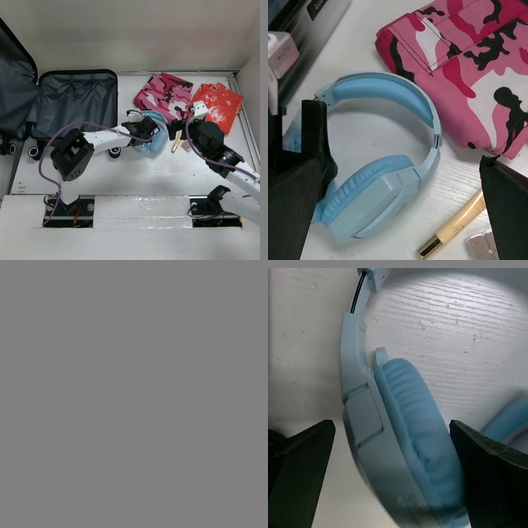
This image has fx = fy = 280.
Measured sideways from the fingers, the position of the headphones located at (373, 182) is 31 mm to the left.
